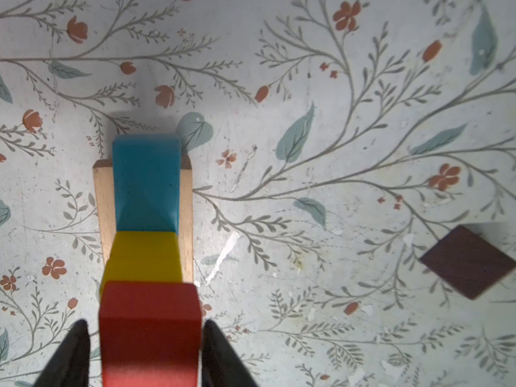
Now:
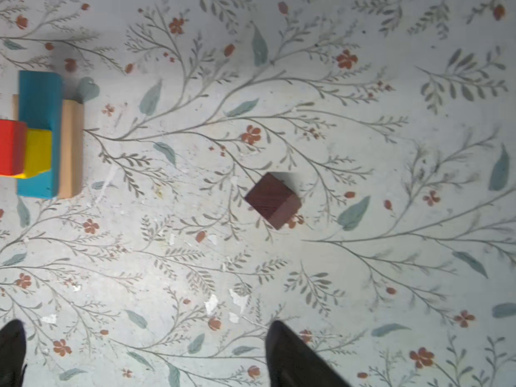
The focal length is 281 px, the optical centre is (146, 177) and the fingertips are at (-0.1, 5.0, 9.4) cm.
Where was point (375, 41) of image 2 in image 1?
out of view
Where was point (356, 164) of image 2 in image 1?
out of view
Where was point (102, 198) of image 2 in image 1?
[216, 275]
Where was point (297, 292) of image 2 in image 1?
[470, 357]
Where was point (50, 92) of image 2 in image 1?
[165, 174]
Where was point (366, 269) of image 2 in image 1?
out of view
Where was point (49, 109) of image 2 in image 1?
[167, 200]
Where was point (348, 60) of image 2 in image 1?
out of view
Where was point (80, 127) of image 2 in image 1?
[190, 193]
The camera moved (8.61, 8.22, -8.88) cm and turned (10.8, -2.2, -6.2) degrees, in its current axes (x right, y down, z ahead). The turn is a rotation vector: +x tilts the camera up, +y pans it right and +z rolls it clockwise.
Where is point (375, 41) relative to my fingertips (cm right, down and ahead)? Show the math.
In image 1: out of view, so can't triangulate
Depth by eye ≈ 22.0 cm
Right of the camera ≈ 18.1 cm
Down from the camera ≈ -10.0 cm
From the fingertips = (right, down, depth) - fingertips = (18.1, -10.0, 22.0) - (-0.1, 5.0, 9.4) = (18.2, -15.0, 12.6) cm
Would closing now pinch that exact spot? no
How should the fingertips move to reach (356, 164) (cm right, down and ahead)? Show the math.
In image 1: out of view, so can't triangulate
Depth by eye ≈ 23.3 cm
Right of the camera ≈ 17.6 cm
Down from the camera ≈ -1.0 cm
From the fingertips = (right, down, depth) - fingertips = (17.6, -1.0, 23.3) - (-0.1, 5.0, 9.4) = (17.7, -6.0, 13.9) cm
Would closing now pinch that exact spot? no
